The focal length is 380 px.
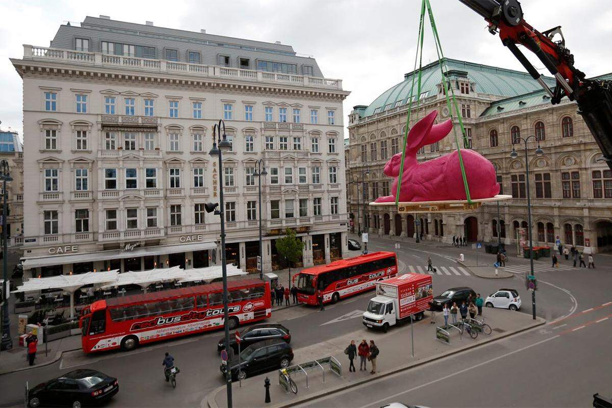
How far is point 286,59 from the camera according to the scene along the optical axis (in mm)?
46125

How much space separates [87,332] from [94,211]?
667 inches

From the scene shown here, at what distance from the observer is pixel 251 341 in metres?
20.0

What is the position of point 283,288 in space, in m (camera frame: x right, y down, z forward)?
(-1.81, 6.78, 30.31)

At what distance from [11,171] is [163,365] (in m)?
77.2

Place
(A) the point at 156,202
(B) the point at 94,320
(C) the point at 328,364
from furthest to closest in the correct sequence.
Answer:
(A) the point at 156,202
(B) the point at 94,320
(C) the point at 328,364

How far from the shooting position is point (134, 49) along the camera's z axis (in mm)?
39094

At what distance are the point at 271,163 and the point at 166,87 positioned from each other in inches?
502

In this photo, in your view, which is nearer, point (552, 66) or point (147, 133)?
point (552, 66)

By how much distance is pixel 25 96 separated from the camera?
32344mm

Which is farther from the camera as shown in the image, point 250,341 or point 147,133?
point 147,133

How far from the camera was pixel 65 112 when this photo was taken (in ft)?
111

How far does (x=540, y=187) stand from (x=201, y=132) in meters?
43.5

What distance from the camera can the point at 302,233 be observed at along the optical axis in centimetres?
4238

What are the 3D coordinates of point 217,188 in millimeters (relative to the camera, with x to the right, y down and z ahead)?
(-9156, -1557, 39281)

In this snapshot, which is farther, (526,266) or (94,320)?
(526,266)

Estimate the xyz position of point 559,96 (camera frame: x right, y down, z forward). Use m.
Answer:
(7.11, -3.02, 10.64)

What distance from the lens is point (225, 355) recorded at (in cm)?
1358

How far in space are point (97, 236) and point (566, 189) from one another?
2085 inches

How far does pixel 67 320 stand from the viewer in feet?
85.8

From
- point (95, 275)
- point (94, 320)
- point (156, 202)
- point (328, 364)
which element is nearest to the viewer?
point (328, 364)

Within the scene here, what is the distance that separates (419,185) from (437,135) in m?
1.48

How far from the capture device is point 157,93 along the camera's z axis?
3681 centimetres
